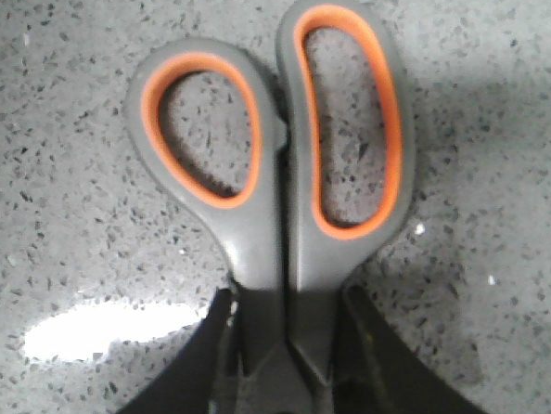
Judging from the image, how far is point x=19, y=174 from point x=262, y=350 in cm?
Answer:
8.5 centimeters
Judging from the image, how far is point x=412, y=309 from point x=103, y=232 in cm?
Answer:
9.0 centimeters
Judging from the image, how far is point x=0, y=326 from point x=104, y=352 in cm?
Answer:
3.0 centimeters
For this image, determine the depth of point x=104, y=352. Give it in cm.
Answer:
12.9 centimeters
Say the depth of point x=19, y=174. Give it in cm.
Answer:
13.2 centimeters
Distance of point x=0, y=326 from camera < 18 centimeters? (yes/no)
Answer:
yes
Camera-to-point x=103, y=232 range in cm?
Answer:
13.1 centimeters
